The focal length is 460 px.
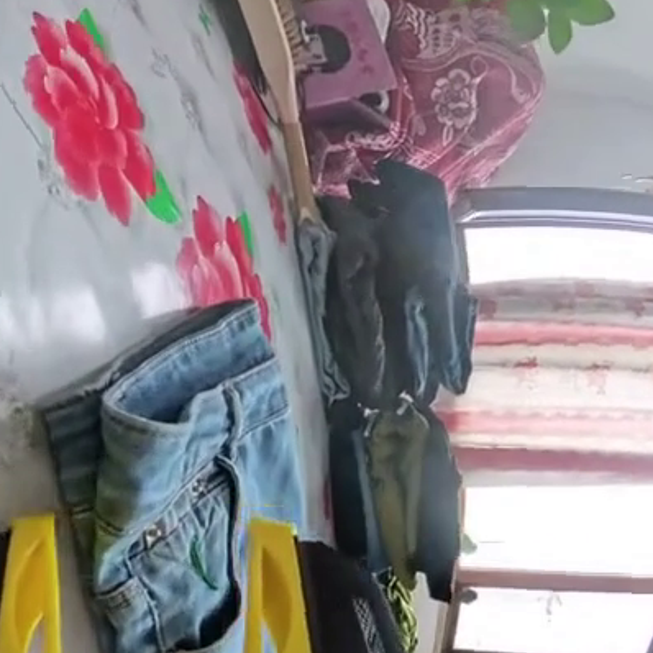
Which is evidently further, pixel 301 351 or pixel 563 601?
pixel 563 601

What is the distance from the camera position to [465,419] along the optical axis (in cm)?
212.5

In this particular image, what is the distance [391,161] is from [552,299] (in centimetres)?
137.6

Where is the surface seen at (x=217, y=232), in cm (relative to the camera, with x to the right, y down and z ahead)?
(-9.1, -8.6, 41.5)

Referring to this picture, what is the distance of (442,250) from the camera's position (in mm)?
771

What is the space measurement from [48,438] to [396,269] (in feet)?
2.238

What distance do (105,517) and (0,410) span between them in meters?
0.058

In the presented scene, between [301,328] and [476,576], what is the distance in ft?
8.128

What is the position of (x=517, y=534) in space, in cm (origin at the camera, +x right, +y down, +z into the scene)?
(116.8, 105.6, 246.8)

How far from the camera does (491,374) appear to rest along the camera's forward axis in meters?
2.095

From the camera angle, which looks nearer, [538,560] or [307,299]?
[307,299]

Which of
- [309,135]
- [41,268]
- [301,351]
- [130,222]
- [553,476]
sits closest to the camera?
[41,268]

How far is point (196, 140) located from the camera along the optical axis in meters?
0.410

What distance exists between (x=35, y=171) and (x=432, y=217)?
0.683m

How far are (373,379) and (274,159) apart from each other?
0.409 meters

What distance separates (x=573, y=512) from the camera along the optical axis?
2.379 metres

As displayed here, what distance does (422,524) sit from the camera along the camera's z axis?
0.839 m

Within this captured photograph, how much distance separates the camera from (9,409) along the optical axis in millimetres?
139

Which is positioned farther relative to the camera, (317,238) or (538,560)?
(538,560)

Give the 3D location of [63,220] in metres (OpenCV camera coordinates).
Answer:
(-0.115, -0.057, 0.197)

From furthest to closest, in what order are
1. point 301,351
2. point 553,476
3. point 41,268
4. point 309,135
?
point 553,476 > point 309,135 > point 301,351 > point 41,268

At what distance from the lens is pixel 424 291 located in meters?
0.801

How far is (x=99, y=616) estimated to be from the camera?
0.506ft
